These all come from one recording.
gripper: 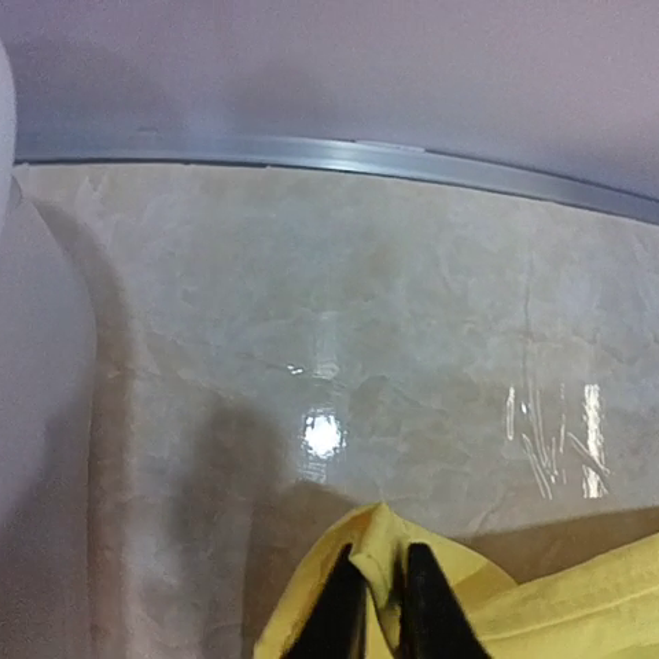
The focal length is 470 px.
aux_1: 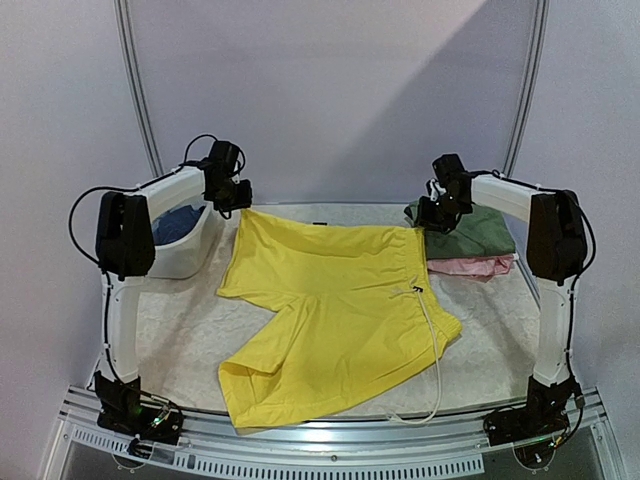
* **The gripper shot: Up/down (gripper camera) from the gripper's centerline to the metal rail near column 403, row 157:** Up.
